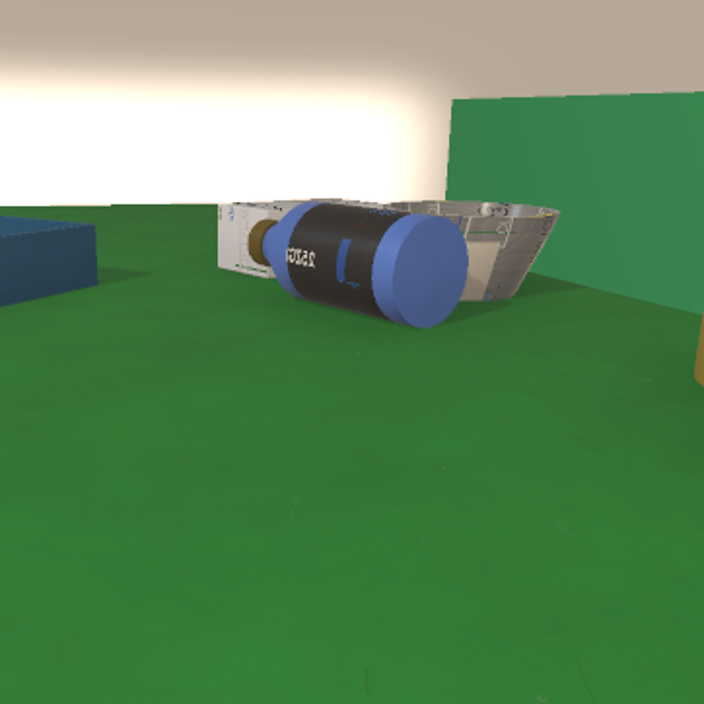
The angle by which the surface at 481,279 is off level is 65°.
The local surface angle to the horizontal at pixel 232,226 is 90°.
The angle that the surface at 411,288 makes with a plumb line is 0°.
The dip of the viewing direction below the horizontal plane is 14°.
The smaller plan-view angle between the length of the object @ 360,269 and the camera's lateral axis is 46°.
